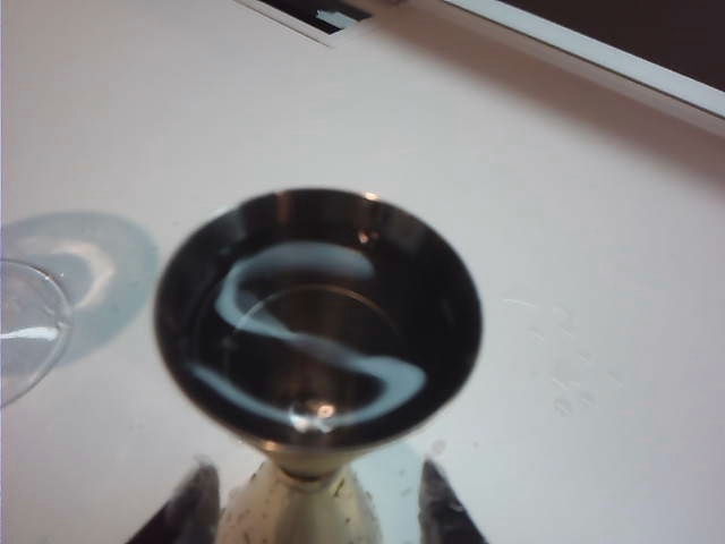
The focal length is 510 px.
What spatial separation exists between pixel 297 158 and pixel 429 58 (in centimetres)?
17.0

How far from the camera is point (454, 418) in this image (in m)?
0.195

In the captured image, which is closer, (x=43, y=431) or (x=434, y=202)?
(x=43, y=431)

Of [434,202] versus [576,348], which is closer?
[576,348]

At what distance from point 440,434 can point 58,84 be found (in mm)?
297

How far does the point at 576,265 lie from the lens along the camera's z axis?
0.857 ft

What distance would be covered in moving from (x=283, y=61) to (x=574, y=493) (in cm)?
31.8

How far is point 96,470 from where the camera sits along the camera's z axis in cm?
16.5

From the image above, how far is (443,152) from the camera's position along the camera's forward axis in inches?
12.36

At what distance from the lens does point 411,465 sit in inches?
7.08

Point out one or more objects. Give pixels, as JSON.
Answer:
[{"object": "water", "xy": [307, 341]}]

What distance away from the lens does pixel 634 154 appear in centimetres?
34.2

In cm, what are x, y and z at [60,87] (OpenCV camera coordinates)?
(-18.2, -10.8, 30.6)

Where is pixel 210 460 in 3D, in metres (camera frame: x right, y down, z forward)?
(-0.053, 0.063, 0.172)

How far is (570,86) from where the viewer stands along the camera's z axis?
0.398 meters

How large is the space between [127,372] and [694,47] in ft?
1.389

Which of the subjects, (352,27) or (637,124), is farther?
(352,27)

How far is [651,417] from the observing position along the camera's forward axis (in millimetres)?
207
